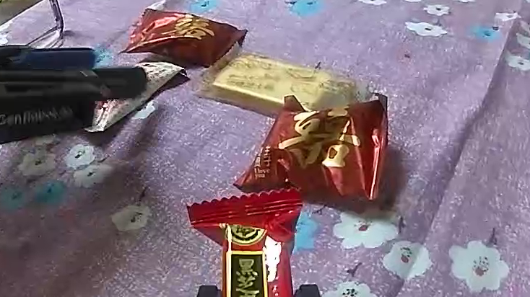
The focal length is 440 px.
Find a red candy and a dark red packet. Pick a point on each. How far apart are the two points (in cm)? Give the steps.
Red candy: pixel (332, 154), depth ≈ 18.1 cm
Dark red packet: pixel (252, 229), depth ≈ 12.6 cm
Gap across the image ≈ 4.1 cm
Depth gap = 18.1 - 12.6 = 5.5 cm
Straight-line distance = √(gap across the image² + depth gap²) = √(4.1² + 5.5²) = 6.9 cm
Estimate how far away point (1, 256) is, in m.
0.194
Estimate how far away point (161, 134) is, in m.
0.236
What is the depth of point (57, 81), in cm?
17.2
